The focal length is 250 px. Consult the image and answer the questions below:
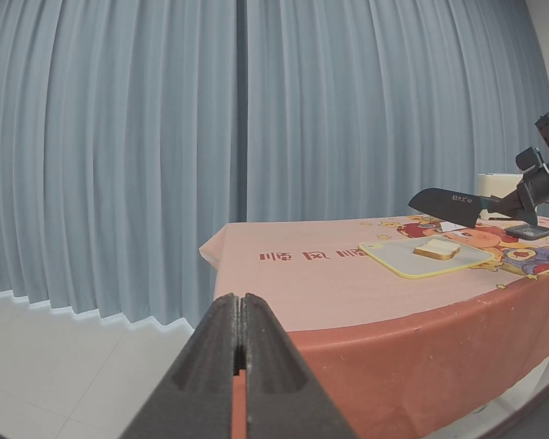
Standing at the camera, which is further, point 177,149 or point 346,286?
point 177,149

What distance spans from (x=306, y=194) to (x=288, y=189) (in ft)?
0.477

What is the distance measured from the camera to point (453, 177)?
1491 mm

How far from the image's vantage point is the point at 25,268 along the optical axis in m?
1.129

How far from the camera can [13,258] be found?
112.0 centimetres

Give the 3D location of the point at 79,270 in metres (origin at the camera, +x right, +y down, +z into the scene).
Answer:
(-1.180, 0.370, 1.238)

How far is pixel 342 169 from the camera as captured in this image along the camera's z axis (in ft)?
4.477

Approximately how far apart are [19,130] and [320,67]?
1.910 meters

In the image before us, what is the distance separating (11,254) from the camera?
111.0 centimetres

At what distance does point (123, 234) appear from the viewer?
1205 mm

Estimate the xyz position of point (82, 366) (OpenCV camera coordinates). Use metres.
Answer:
(-0.880, 0.773, 0.910)

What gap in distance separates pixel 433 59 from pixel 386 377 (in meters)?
1.861

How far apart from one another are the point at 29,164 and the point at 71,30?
912 mm

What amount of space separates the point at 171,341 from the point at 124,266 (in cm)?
50.4

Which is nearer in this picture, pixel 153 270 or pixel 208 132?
pixel 208 132

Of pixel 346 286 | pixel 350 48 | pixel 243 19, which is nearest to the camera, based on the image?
pixel 346 286

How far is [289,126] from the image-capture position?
4.000ft

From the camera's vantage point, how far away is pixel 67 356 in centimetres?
92.5

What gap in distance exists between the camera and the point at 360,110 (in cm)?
128.1

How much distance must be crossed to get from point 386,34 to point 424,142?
72.1 cm

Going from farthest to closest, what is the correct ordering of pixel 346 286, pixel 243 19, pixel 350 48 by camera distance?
pixel 350 48 → pixel 243 19 → pixel 346 286

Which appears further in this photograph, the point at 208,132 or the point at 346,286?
the point at 208,132

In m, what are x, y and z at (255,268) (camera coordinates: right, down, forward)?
(-0.034, 0.091, 0.458)
